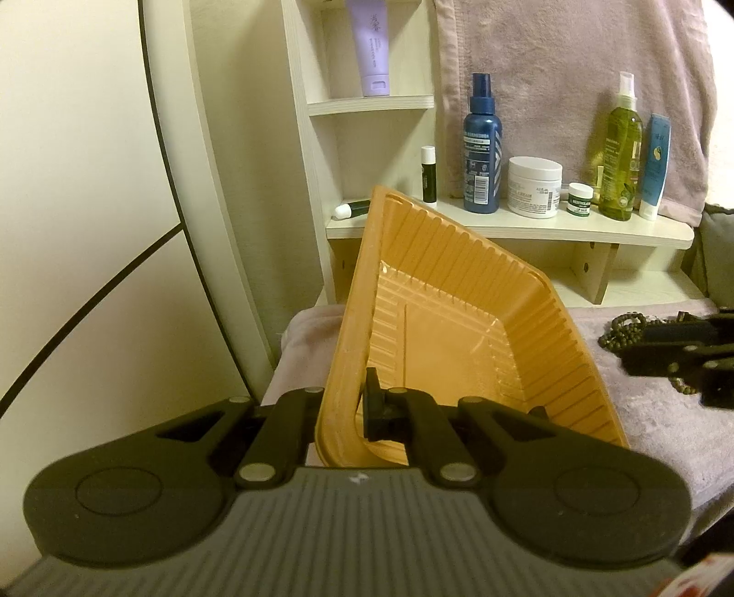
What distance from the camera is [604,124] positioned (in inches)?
11.72

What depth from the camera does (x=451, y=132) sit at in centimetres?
34.5

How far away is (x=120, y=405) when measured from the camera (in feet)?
0.988

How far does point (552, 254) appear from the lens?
418 mm

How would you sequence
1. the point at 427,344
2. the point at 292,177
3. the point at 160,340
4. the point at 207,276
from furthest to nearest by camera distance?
the point at 207,276
the point at 292,177
the point at 160,340
the point at 427,344

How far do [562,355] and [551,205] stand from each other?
16.4cm

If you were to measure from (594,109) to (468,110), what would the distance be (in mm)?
164

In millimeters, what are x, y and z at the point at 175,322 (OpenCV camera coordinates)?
(-248, 40, 410)

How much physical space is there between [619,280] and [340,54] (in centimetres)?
47.6

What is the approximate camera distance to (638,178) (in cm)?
31.9

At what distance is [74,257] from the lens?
0.810 feet

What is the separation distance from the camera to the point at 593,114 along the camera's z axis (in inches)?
11.57

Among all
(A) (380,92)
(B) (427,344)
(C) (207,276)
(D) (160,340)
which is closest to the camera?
(B) (427,344)

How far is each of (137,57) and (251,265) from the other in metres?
0.359

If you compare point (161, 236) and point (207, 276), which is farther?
point (207, 276)

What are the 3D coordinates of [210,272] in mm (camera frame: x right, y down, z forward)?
(-220, -31, 471)

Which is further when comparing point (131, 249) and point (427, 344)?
point (131, 249)

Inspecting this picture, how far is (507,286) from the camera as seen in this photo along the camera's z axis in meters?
0.331

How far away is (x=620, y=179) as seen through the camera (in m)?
0.292

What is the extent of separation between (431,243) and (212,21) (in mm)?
400

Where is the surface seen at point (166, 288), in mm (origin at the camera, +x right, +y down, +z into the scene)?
(-251, -6, 393)

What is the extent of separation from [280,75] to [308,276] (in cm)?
29.6

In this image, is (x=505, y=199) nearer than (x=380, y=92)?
No
